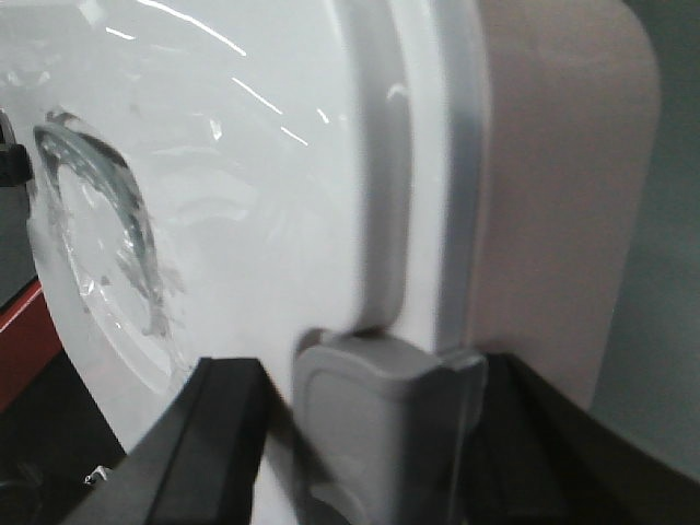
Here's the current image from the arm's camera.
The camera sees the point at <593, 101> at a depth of 8.9 centimeters.
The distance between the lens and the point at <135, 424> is 27.4 centimeters.
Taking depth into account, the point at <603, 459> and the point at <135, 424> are 25.2 centimeters apart.
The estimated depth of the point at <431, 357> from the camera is 8.9 centimeters.
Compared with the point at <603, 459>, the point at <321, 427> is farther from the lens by 2.3 centimeters.
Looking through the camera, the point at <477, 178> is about 8.1 centimeters away.
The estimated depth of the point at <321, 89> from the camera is 8.5 centimeters.
